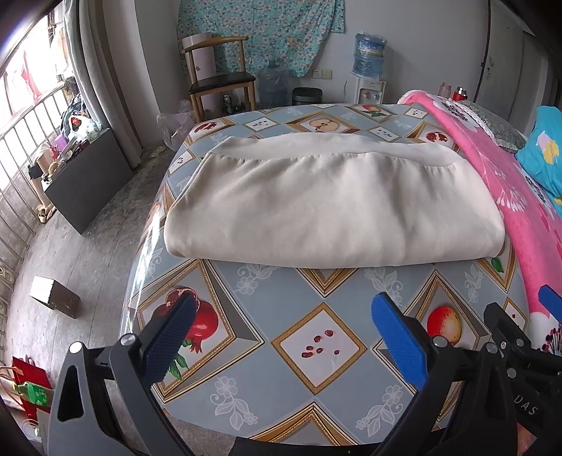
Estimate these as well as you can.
What's the distance from my viewpoint to the cream garment seen at x=330, y=207 (centimetres)? 23.8cm
Okay, how far behind pixel x=368, y=349 does pixel x=131, y=180 sit (centimetres)? 97.3cm
If I drew a straight line from pixel x=219, y=397 to the cream garment seen at x=330, y=207, how long would it be (centimetres)? 22.8cm
Along the optical axis, what's the offset from pixel x=219, y=397 to pixel x=118, y=107 (centimetres)? 79.5cm
depth from camera for pixel x=233, y=53
[centimetres] 123.8cm
